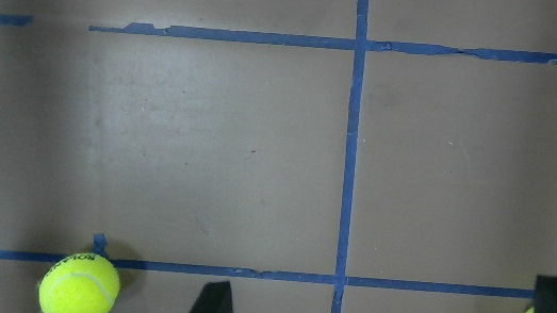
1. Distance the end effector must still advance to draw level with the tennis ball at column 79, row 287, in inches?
About 10.8 inches.
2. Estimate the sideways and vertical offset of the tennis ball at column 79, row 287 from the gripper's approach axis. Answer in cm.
25.2 centimeters left, 13.3 centimeters down.
